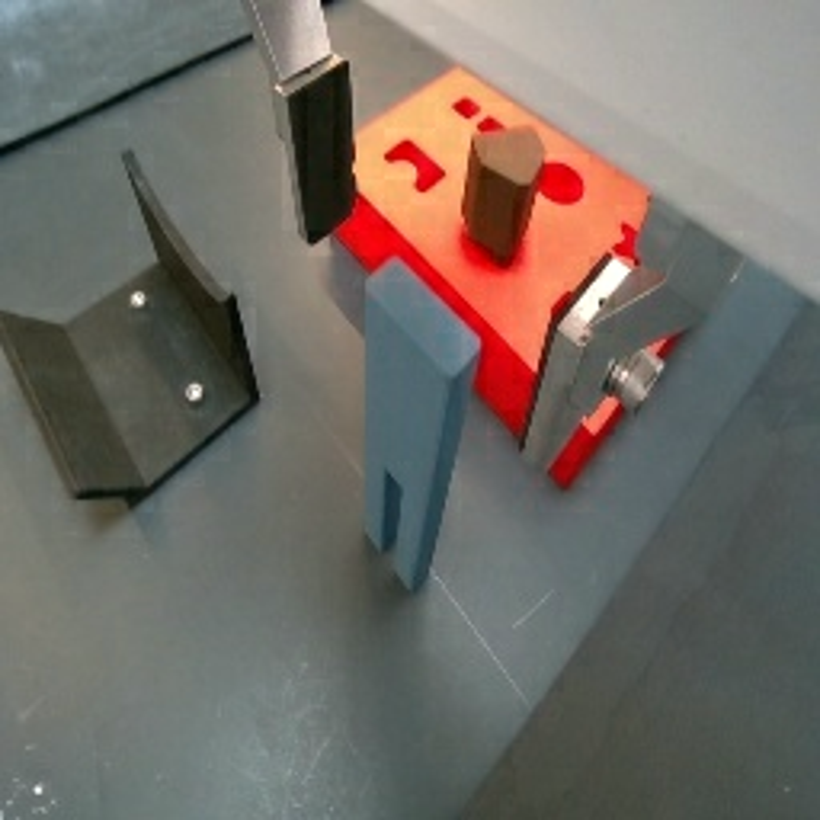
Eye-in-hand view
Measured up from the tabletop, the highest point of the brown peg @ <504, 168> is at 10.1 cm.
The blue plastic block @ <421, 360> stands 15.1 cm high.
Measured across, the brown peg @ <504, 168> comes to 4.1 cm.
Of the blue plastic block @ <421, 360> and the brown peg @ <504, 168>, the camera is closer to the blue plastic block.
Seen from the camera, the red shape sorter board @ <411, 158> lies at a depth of 36.7 cm.
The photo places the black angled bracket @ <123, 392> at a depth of 31.1 cm.
